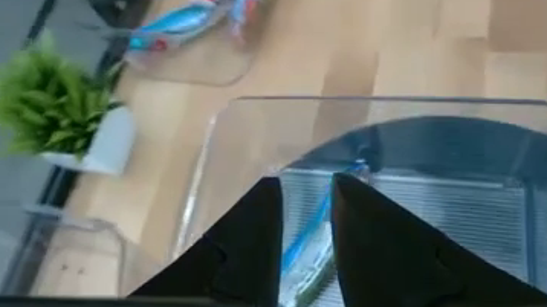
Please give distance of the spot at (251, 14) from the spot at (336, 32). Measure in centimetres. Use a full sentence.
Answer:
Measured in 3D, the distance from the spot at (251, 14) to the spot at (336, 32) is 9.2 cm.
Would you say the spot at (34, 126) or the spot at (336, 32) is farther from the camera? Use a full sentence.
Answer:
Looking at the spot at (34, 126) and the spot at (336, 32), the one further back is the spot at (336, 32).
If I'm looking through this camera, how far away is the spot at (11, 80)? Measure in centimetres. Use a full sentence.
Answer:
The photo places the spot at (11, 80) at a depth of 39.2 cm.
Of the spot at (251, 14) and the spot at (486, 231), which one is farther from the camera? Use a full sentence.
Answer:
Depth comparison of the spot at (486, 231) and the spot at (251, 14): the farther is the spot at (251, 14).
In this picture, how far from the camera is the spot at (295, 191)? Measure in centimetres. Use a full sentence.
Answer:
From the look of it, the spot at (295, 191) is 44.1 cm from the camera.
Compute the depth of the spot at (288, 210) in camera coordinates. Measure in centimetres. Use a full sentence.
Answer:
The distance from the camera to the spot at (288, 210) comes out to 43.6 cm.
